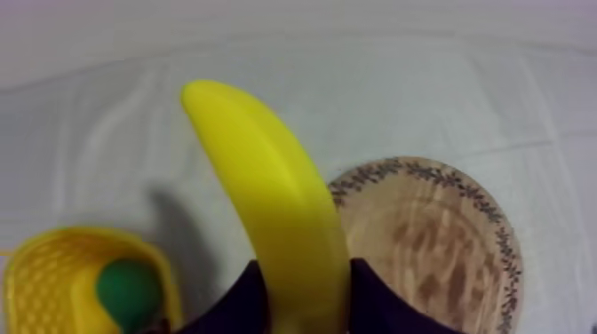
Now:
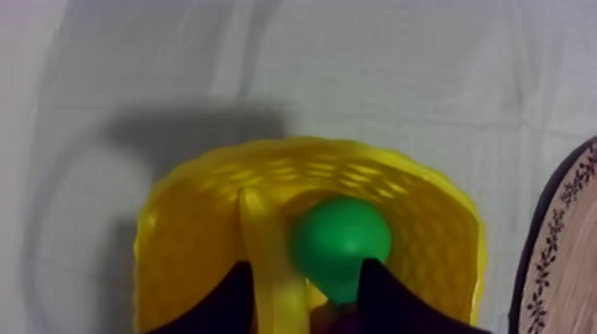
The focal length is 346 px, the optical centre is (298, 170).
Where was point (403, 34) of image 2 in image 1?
[179, 152]
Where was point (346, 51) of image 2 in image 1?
[141, 175]
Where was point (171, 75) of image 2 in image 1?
[42, 208]
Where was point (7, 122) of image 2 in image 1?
out of view
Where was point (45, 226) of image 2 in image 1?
out of view
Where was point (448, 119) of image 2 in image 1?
[214, 207]
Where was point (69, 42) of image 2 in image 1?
out of view
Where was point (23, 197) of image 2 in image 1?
out of view
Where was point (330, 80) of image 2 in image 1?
[132, 198]
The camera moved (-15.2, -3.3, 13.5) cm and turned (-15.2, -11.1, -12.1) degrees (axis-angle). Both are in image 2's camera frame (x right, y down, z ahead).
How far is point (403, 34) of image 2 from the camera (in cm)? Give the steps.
In image 1: (179, 152)
Lens distortion: too large to triangulate
Depth by eye ≈ 29.5 cm
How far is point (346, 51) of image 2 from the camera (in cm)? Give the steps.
In image 1: (141, 175)
Lens distortion: too large to triangulate
Depth by eye ≈ 29.6 cm
